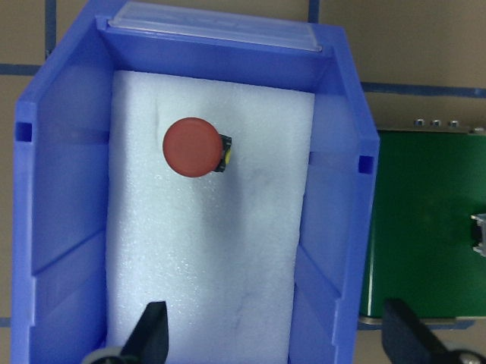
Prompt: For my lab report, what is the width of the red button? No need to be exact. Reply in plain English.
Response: About 4 centimetres across.

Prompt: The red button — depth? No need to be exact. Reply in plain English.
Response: It's 22 centimetres away.

